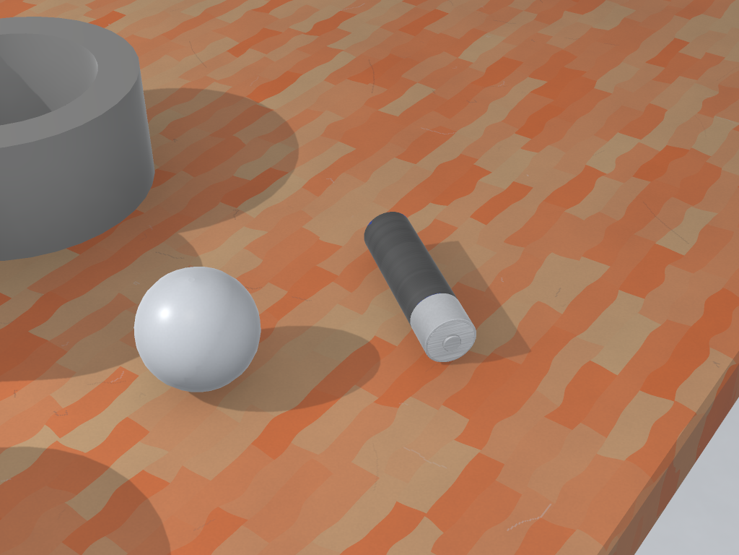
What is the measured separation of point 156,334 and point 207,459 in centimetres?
4.1

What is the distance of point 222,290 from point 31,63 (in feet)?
0.604

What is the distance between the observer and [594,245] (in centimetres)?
42.5

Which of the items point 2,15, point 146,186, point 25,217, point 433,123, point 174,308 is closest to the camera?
point 174,308

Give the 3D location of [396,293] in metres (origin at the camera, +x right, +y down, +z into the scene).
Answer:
(0.009, 0.006, 0.387)

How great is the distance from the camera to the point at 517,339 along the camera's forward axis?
1.256 ft

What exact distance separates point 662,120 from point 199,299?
25.3 cm

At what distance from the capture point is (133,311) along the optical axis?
39.6 cm

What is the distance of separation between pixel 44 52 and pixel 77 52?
0.018 m

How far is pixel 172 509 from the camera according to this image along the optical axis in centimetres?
32.4

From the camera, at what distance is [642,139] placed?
485 mm

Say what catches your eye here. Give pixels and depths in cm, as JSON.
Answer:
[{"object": "ball", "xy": [197, 329], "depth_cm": 33.7}]

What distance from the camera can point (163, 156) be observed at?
477 millimetres

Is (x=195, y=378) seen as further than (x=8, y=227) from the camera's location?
No

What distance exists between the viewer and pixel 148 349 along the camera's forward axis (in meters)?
0.343

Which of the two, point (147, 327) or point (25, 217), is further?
point (25, 217)

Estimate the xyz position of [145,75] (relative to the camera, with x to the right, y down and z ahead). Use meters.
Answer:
(-0.107, -0.096, 0.534)

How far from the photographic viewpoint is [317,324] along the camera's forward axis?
0.389m
